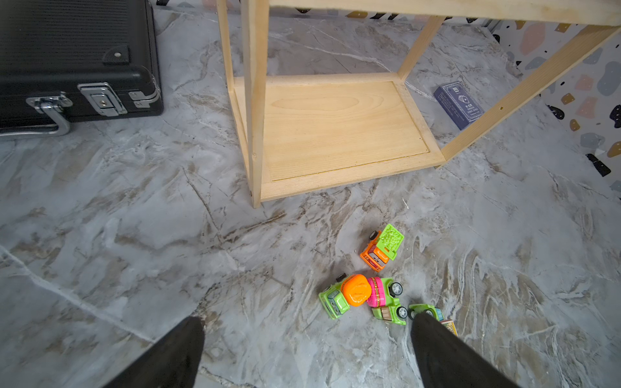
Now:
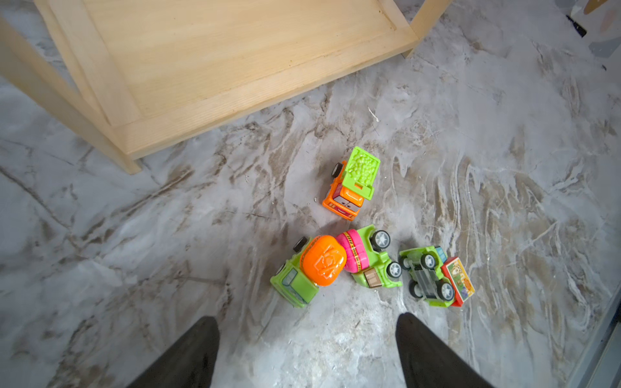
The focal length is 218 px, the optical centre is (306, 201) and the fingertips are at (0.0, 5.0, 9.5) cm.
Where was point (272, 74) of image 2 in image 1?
[343, 168]
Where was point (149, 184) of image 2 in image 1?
[262, 216]
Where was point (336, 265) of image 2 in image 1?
[363, 295]
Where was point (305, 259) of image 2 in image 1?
[345, 285]
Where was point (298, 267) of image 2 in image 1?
[339, 289]
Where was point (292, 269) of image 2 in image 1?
[335, 290]
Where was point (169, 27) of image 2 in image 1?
[293, 134]
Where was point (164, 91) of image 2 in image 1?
[284, 168]
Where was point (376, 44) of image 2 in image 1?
[414, 159]
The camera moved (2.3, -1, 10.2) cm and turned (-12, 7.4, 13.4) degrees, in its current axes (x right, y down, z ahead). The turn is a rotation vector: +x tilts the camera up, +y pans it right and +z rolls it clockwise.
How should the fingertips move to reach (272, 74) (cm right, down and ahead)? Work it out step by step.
In image 1: (343, 168)
Lens distortion: small, but non-square pixels can throw off triangulation
Depth ≈ 18.0 cm
Right of the camera ≈ -2.9 cm
Down from the camera ≈ -9.8 cm
Offset = (right, down, depth) - fingertips = (-2.9, -9.8, 18.0) - (0.0, 5.0, 9.5) = (-2.9, -14.8, 8.5) cm
Is that point where the fingertips would close? no
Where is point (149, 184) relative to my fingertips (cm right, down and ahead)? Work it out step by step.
In image 1: (262, 216)
Lens distortion: small
With the camera's turn undone = (262, 216) rotated by (12, -7.4, -13.4) degrees = (231, 184)
Shift in x = 231 - 149 = 82 px
Pixels from centre = 231 - 306 = -75 px
Depth = (focal length · move right - pixels from centre · move ahead) / shift = (218 · 2.3 - (-75) · 10.2) / 82 = (501.4 - (-765)) / 82 = 1266.4 / 82 = 15.4 cm
Right of the camera = (x - centre x) · depth / focal length = (149 - 306) · 15.4 / 218 = -11.1 cm
Down from the camera = (y - centre y) · depth / focal length = (184 - 201) · 15.4 / 218 = -1.2 cm
Offset = (right, down, depth) - fingertips = (-11.1, -1.2, 15.4) - (0.0, 5.0, 9.5) = (-11.1, -6.2, 5.9) cm
Is that point where the fingertips would close? no
